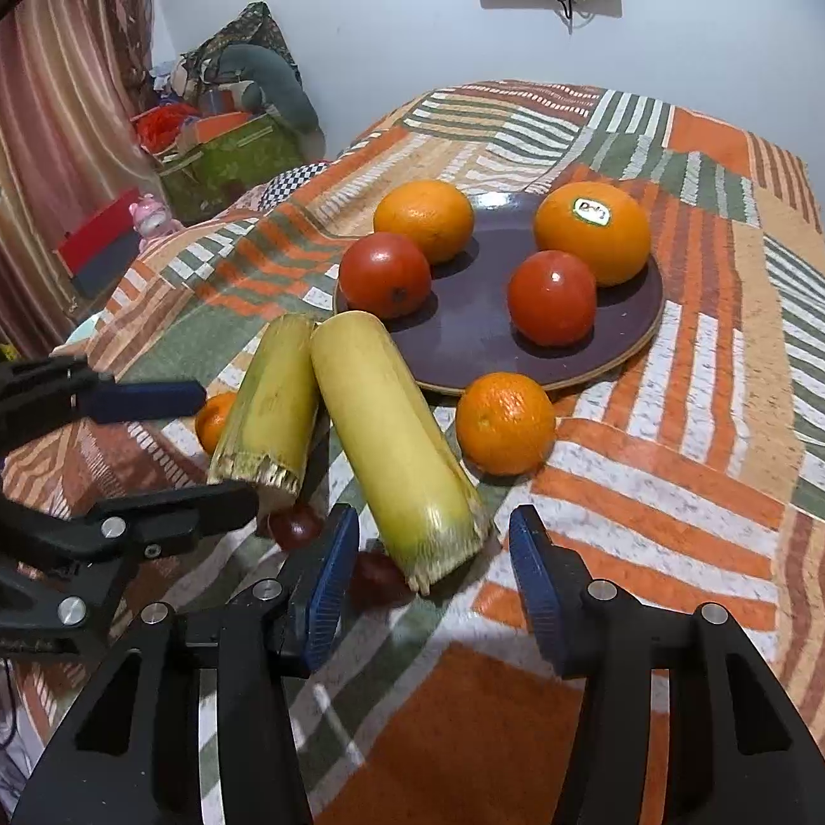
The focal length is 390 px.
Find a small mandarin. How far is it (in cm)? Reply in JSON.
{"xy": [504, 424], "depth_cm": 12.9}
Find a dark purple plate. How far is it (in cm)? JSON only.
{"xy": [487, 343], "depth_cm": 19.7}
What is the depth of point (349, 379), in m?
0.14
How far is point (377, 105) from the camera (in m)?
1.07
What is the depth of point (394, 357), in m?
0.14
